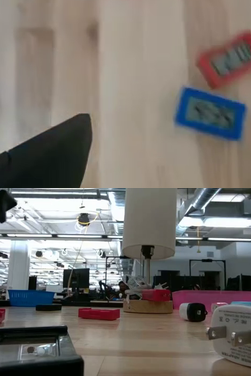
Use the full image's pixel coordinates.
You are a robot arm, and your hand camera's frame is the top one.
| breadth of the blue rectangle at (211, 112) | 3.6 cm. |
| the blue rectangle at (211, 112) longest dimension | 6.4 cm. |
